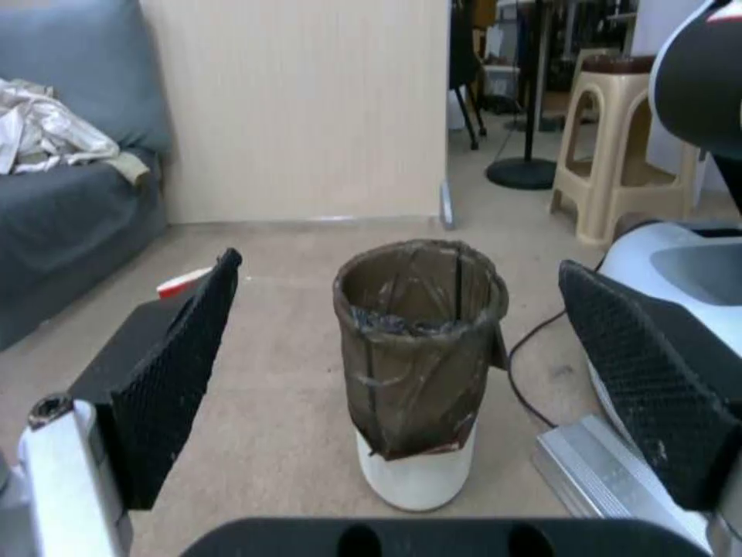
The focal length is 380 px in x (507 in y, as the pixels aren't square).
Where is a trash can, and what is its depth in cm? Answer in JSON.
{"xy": [421, 304], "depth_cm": 69.1}
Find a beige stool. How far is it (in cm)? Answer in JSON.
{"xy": [609, 186], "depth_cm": 123.9}
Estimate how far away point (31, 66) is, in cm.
128.0
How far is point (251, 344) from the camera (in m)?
0.94
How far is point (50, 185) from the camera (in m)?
1.07
